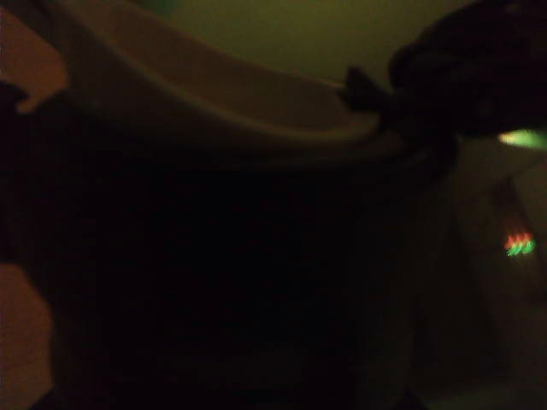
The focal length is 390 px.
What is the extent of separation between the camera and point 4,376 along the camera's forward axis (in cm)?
33.4

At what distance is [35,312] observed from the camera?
0.394 metres

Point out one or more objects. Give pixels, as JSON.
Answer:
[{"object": "thermos cup", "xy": [214, 257]}]

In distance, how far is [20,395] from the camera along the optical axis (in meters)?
0.346

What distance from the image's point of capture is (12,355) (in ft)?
1.145

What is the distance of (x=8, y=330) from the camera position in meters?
0.353

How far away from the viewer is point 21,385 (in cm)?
35.0

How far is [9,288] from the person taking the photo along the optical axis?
0.370m
